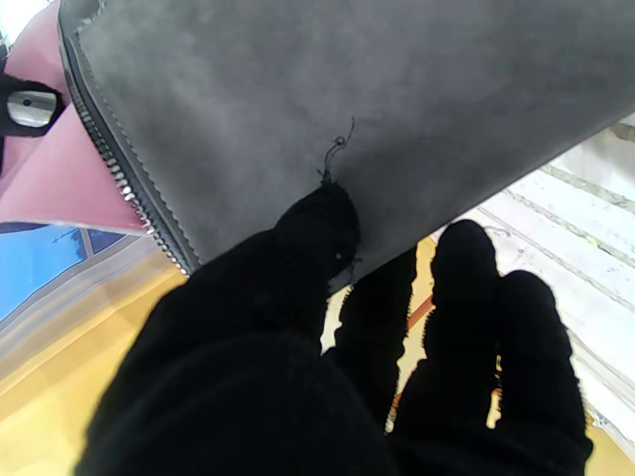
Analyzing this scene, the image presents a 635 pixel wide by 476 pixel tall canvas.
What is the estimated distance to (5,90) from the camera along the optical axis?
136mm

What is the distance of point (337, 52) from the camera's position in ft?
0.451

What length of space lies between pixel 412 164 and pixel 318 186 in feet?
0.113

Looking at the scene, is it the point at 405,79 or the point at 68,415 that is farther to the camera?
the point at 68,415

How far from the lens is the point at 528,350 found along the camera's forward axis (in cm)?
10.6

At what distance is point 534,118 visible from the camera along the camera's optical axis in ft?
0.389

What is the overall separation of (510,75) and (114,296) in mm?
617

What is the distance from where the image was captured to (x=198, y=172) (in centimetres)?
14.7

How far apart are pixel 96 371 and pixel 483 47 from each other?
627 mm

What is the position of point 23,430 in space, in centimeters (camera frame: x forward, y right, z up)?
(54.2, -44.5, -29.2)

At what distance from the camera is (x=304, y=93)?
5.51 inches

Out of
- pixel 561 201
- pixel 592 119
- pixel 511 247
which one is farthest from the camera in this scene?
pixel 511 247

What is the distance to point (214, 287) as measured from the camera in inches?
2.90

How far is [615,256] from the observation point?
0.713 ft

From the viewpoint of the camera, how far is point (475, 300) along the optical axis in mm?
117

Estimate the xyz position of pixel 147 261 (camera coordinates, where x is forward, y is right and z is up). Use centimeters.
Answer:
(58.8, -27.5, -3.8)

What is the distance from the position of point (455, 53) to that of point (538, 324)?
3.72 inches

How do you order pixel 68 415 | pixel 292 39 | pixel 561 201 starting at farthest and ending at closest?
1. pixel 68 415
2. pixel 561 201
3. pixel 292 39

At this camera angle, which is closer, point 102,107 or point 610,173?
point 102,107

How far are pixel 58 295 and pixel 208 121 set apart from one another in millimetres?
630

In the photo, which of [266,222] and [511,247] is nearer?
[266,222]

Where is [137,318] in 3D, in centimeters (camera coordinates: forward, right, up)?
(54.3, -26.9, -12.2)

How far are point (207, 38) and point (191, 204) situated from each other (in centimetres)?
6.9
